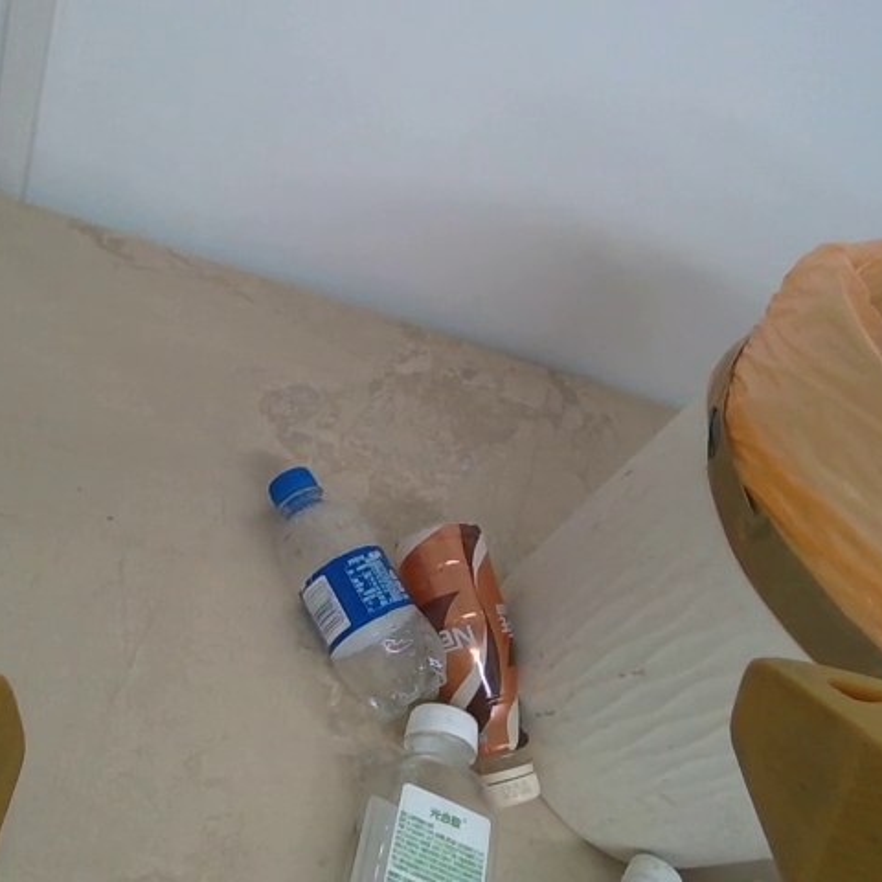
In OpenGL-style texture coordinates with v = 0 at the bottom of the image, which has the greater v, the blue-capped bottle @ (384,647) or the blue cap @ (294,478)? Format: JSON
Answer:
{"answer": "the blue cap"}
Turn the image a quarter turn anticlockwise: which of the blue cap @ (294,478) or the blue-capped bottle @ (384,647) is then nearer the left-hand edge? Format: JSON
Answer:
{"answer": "the blue cap"}
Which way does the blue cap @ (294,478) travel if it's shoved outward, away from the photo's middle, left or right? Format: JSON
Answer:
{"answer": "left"}
